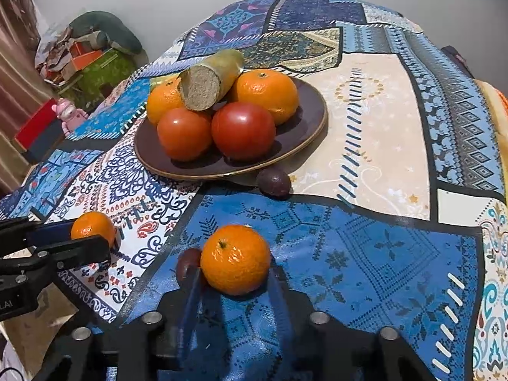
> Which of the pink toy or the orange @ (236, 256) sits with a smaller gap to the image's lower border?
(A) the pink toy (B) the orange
B
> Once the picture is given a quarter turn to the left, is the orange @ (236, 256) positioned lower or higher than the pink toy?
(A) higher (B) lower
A
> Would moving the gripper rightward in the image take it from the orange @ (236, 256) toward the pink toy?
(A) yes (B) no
B
